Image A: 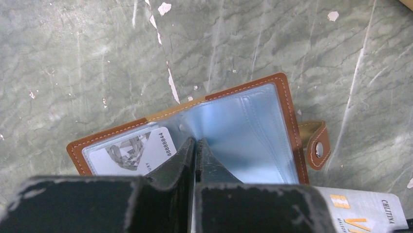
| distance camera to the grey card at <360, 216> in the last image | 11.8 cm |
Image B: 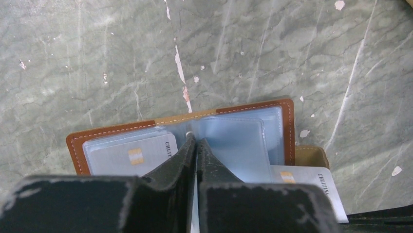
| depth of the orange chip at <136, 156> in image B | 14.2 cm |
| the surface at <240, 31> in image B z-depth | 13.9 cm |
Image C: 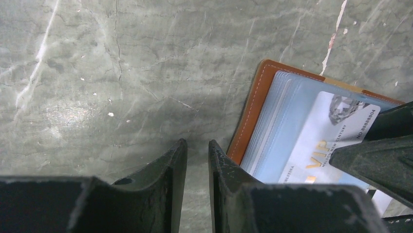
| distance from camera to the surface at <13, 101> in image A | 14.0 cm |
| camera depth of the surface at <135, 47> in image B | 13.3 cm |
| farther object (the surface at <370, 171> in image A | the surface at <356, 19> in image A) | the surface at <370, 171> in image A |
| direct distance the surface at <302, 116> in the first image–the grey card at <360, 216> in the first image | 7.1 cm |
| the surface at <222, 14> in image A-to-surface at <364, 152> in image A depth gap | 3.2 cm |
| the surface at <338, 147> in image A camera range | 16.6 cm |
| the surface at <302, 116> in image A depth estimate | 15.7 cm |
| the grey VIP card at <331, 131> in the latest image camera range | 15.5 cm |
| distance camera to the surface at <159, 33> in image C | 12.3 cm |
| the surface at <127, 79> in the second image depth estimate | 13.7 cm |
